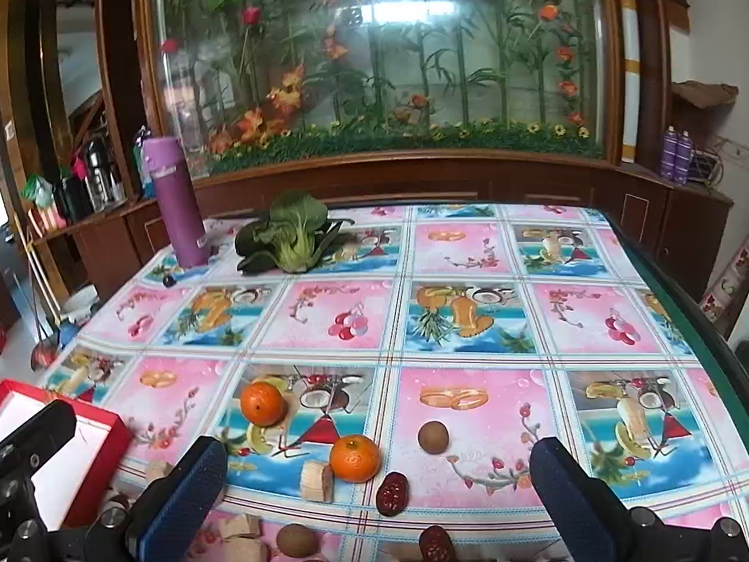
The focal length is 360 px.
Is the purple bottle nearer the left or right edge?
left
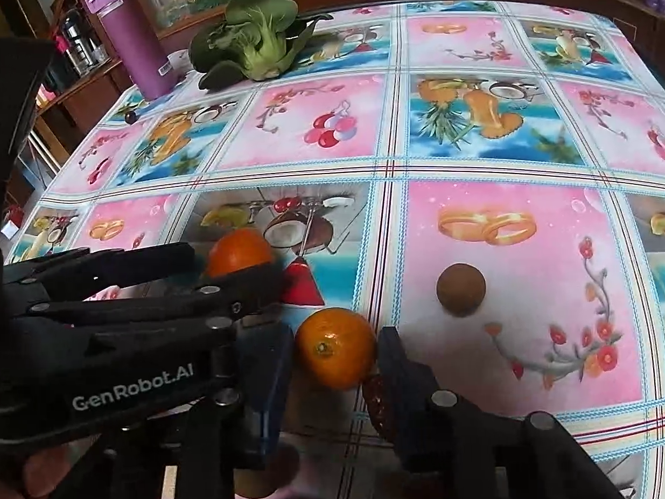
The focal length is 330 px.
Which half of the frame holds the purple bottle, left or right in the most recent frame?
left
